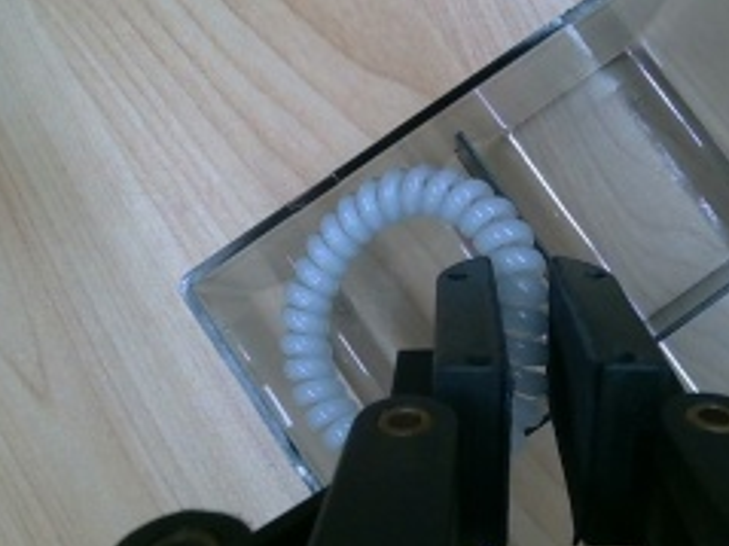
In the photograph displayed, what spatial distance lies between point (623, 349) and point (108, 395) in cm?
14.3

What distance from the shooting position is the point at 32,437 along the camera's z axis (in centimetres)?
18.1

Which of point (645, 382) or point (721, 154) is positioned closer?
point (645, 382)

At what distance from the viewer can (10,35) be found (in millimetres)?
190

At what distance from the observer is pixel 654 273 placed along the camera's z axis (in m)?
0.15

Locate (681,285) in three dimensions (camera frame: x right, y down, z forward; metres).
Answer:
(0.078, 0.003, 0.154)

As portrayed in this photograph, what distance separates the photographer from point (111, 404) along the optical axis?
0.18 metres

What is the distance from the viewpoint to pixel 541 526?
0.15 metres

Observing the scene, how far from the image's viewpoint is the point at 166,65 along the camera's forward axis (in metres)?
0.18

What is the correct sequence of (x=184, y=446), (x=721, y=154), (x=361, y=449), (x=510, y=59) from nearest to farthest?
(x=361, y=449) → (x=510, y=59) → (x=721, y=154) → (x=184, y=446)

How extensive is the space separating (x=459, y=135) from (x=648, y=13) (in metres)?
0.06

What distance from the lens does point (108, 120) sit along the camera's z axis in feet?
0.60

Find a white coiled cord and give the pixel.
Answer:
(379, 196)

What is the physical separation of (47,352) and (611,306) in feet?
0.49

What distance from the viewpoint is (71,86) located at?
186mm

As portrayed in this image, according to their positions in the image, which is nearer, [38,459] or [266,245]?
[266,245]

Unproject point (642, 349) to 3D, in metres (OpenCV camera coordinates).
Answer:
(0.031, 0.009, 0.071)

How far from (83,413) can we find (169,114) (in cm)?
7.9
